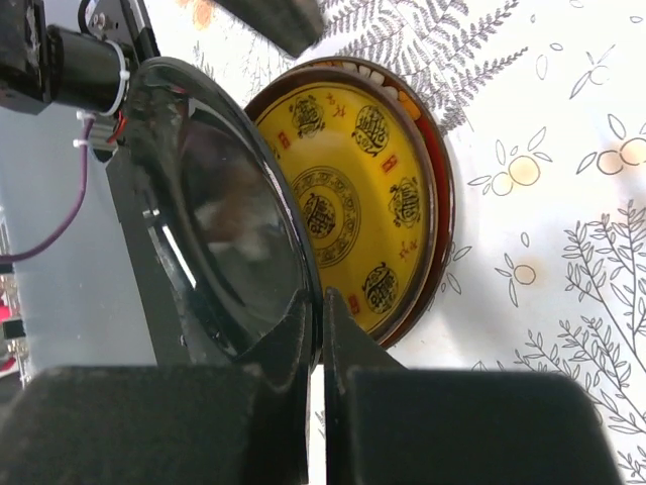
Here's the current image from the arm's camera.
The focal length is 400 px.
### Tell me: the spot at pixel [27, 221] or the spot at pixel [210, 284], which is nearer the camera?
spot at pixel [210, 284]

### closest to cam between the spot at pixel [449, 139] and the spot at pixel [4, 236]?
spot at pixel [449, 139]

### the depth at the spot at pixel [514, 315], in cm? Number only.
16.8

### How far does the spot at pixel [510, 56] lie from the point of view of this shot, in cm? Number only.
16.4

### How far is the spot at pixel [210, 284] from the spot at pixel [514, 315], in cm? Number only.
15.7

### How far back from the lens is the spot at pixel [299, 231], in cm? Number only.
13.2

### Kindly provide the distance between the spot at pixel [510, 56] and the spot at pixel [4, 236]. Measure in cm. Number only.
79.2

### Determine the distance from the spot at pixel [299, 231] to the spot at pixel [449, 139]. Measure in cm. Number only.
9.4

